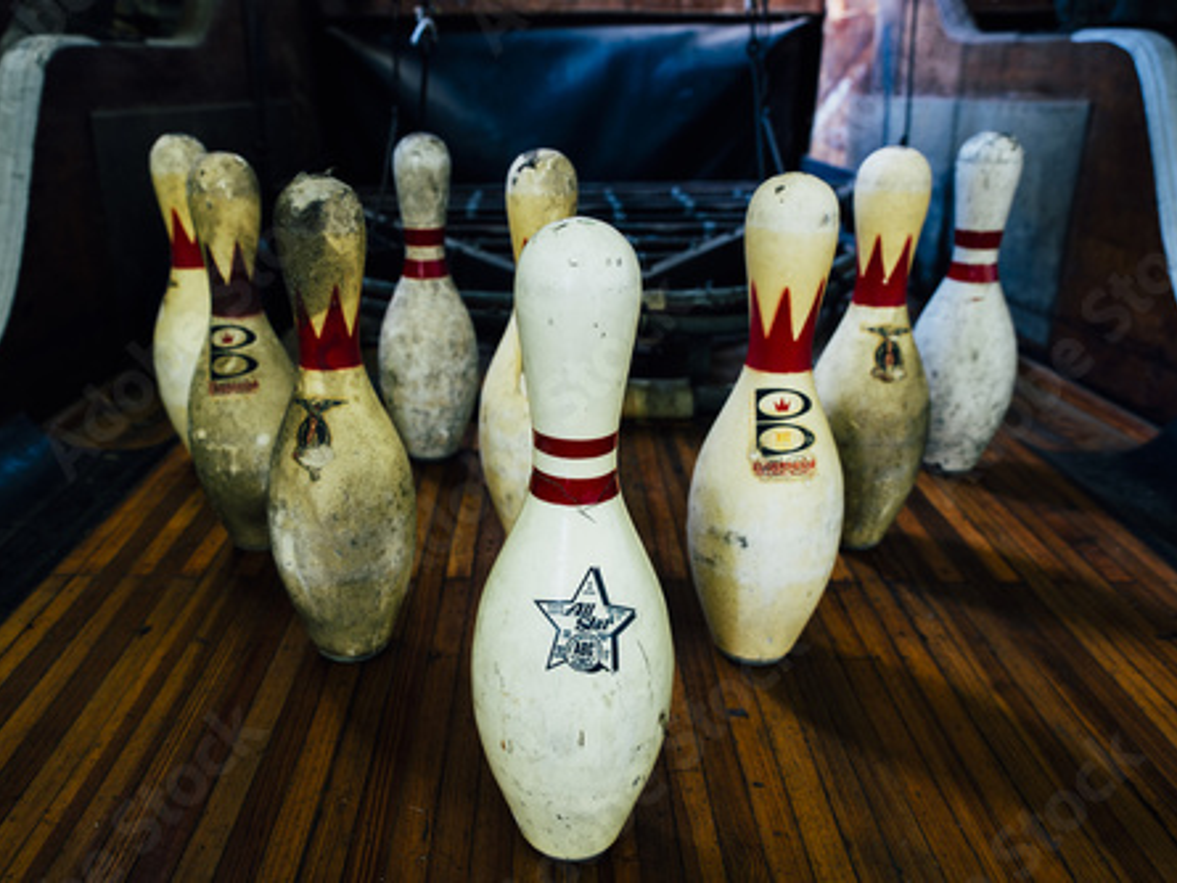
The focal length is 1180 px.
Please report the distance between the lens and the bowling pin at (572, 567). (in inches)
It's roughly 27.5 inches from the lens.
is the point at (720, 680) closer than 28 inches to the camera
No
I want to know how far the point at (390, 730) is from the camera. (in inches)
Looks like 33.9 inches.
